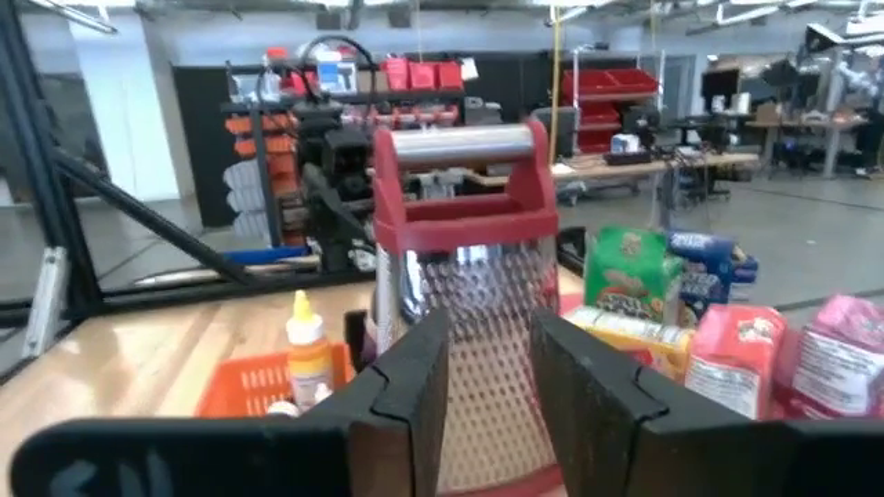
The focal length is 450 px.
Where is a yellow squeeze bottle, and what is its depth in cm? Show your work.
Position in the image: (308, 343)
Edge pixels: (288, 351), (330, 349)
Apparent size = √((330 - 288)² + (351 - 349)²) = 42 px
Real size ≈ 3.2 cm
Depth = focal length · real size / apparent size = 450 · 3.2 / 42 = 34.3 cm
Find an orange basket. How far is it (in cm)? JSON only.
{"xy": [250, 384], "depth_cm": 39.0}
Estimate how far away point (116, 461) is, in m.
0.036
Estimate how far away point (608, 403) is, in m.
0.066
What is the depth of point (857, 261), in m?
2.861
